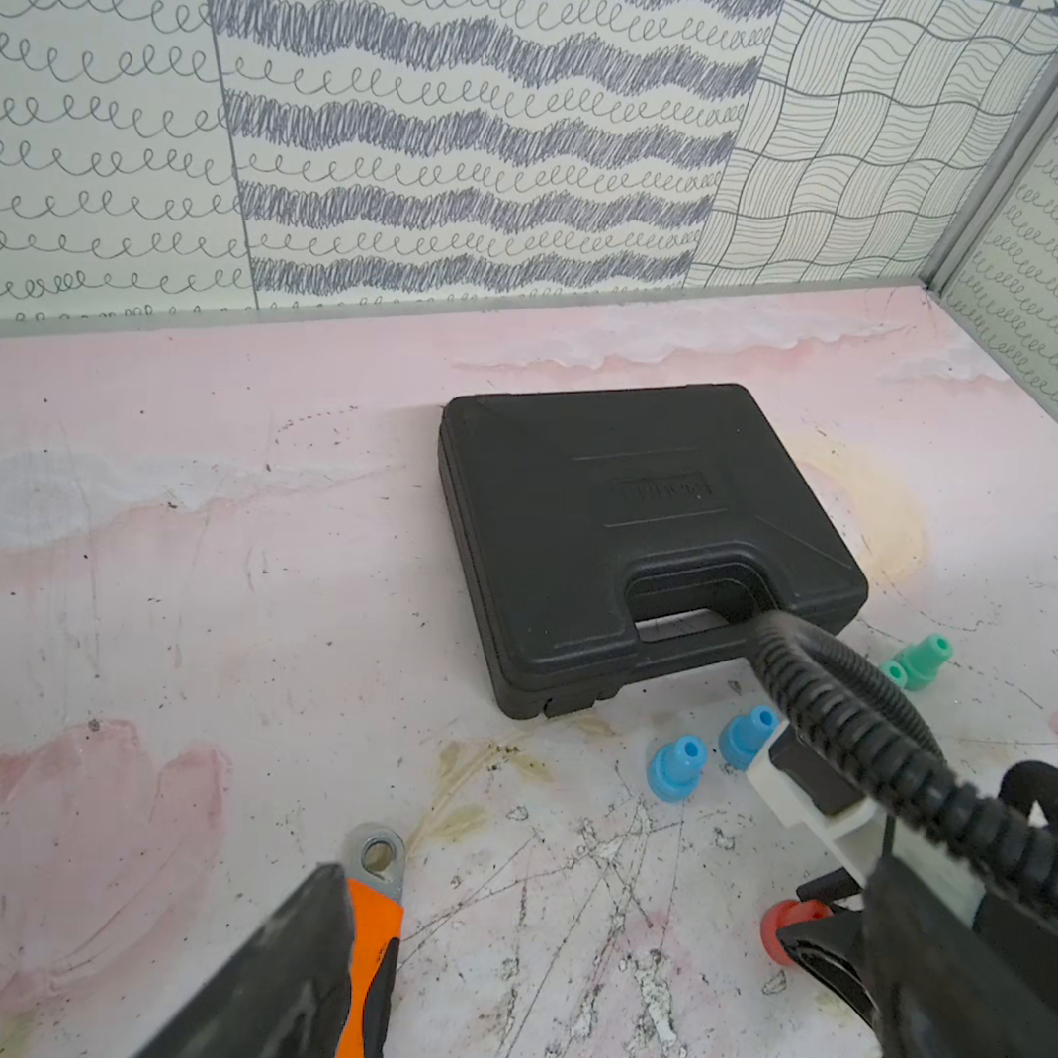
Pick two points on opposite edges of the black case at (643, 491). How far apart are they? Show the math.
Real size: about 18.1 cm
Edges: (618, 391), (688, 668)
Apparent size = sqrt((688 - 618)^2 + (668 - 391)^2) = 286 px
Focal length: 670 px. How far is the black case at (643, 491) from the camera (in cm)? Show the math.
Depth = focal length * real size / apparent size = 670 * 18.1 / 286 = 42.4 cm
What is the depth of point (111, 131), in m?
0.41
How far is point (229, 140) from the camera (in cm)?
44.3
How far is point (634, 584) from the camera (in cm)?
37.4
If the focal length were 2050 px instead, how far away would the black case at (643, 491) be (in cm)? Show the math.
Depth = focal length * real size / apparent size = 2050 * 18.1 / 286 = 129.7 cm
